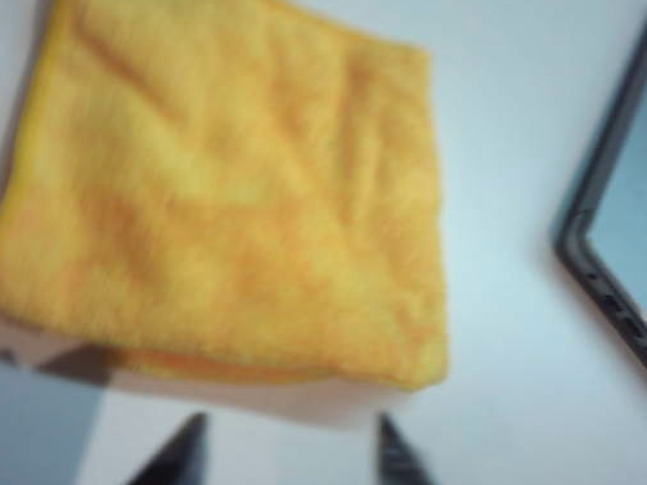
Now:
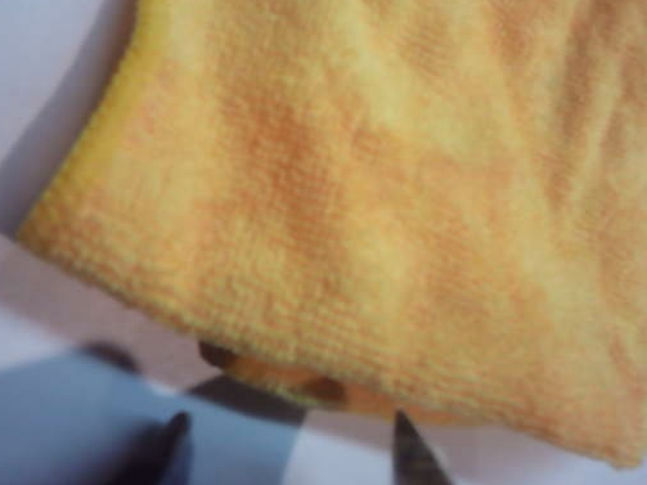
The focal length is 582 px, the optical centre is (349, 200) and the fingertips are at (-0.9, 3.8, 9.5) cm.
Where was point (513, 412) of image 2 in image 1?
[307, 358]
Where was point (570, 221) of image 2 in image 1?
[359, 234]
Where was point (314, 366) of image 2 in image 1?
[156, 346]
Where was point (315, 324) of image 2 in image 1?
[150, 320]
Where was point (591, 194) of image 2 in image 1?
[371, 213]
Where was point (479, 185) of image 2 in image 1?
[271, 221]
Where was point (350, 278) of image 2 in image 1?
[172, 290]
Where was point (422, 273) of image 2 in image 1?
[227, 280]
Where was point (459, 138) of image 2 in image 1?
[253, 193]
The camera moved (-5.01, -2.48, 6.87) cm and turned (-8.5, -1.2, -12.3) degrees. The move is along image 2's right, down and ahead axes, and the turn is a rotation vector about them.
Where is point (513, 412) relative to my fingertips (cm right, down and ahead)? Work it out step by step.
Match in image 1: (307, 358)
Lens distortion: small
Without the rotation = (307, 358) rotated by (8.5, 1.2, 12.3) degrees = (297, 258)
Disparity in x = 297 − 513 = -216 px
Pixels from centre = 297 − 349 = -52 px
Depth = (focal length × move right − pixels from centre × move ahead) / disparity = (582 × (-5.01) − (-52) × 6.87) / (-216) = (-2915.82 − (-357.24)) / (-216) = -2558.58 / (-216) = 11.8 cm
Right of the camera = (x − centre x) × depth / focal length = (513 − 349) × 11.8 / 582 = 3.3 cm
Down from the camera = (y − centre y) × depth / focal length = (412 − 200) × 11.8 / 582 = 4.3 cm
Offset = (right, down, depth) − fingertips = (3.3, 4.3, 11.8) − (-0.9, 3.8, 9.5) = (4.2, 0.5, 2.3) cm
Between the fingers? no
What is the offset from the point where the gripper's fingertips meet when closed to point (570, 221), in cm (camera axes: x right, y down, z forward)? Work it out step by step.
Match in image 1: (359, 234)
Lens distortion: small
Without the rotation = (359, 234) rotated by (8.5, 1.2, 12.3) degrees = (373, 151)
Disparity in x = 373 − 570 = -197 px
Pixels from centre = 373 − 349 = 24 px
Depth = (focal length × move right − pixels from centre × move ahead) / disparity = (582 × (-5.01) − 24 × 6.87) / (-197) = (-2915.82 − 164.88) / (-197) = -3080.7 / (-197) = 15.6 cm
Right of the camera = (x − centre x) × depth / focal length = (570 − 349) × 15.6 / 582 = 5.9 cm
Down from the camera = (y − centre y) × depth / focal length = (221 − 200) × 15.6 / 582 = 0.6 cm
Offset = (right, down, depth) − fingertips = (5.9, 0.6, 15.6) − (-0.9, 3.8, 9.5) = (6.8, -3.2, 6.1) cm
Between the fingers? no
